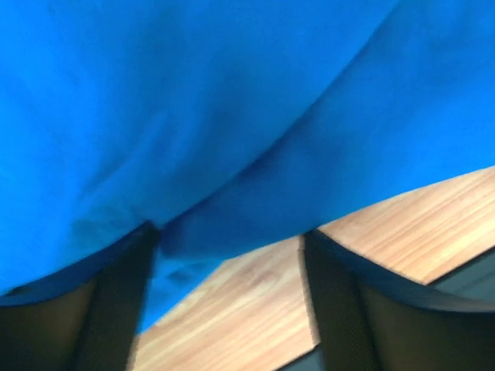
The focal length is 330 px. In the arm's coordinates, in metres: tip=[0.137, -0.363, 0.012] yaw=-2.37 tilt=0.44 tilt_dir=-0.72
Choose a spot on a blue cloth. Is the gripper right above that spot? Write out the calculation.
Blue cloth: pixel (236, 115)
Going straight down, the gripper lands at: (227, 233)
Offset right in the picture ≈ 0.004 m
Offset up in the picture ≈ 0.055 m
Picture right, in the arm's axes = (cos(yaw), sin(yaw)) = (cos(-2.37), sin(-2.37)) = (-0.717, -0.697)
Picture up, in the arm's axes = (-sin(yaw), cos(yaw)) = (0.697, -0.717)
Move = offset right × picture right + offset up × picture up = 0.004 × (-0.717, -0.697) + 0.055 × (0.697, -0.717) = (0.035, -0.042) m
Goal = tip + move = (0.137, -0.363) + (0.035, -0.042) = (0.172, -0.405) m
Distance to move = √(0.035² + (-0.042)²) = 0.055 m
Lined up (within 0.02 m)? 0.055 ≥ 0.02, so no
